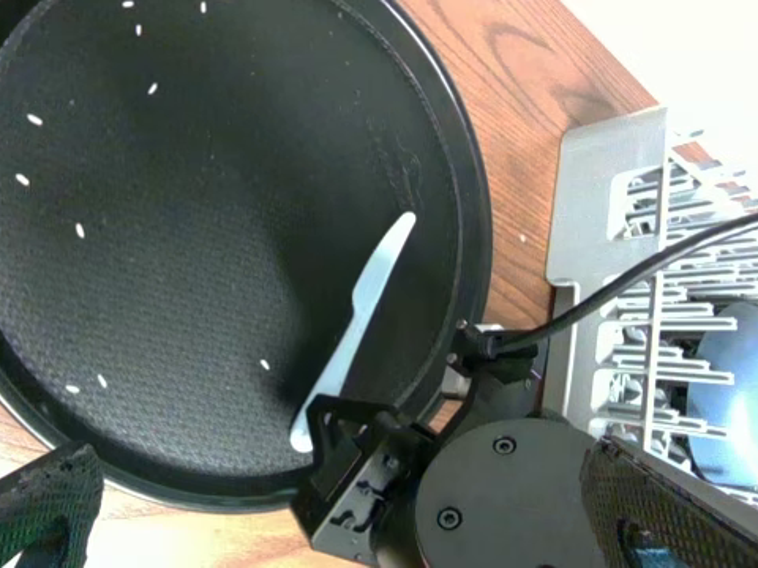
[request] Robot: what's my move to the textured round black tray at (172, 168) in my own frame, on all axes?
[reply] left: 3.8 in, up: 0.1 in, forward: 8.7 in
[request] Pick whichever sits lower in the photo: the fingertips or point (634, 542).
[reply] point (634, 542)
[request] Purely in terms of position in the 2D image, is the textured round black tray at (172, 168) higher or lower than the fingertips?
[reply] higher
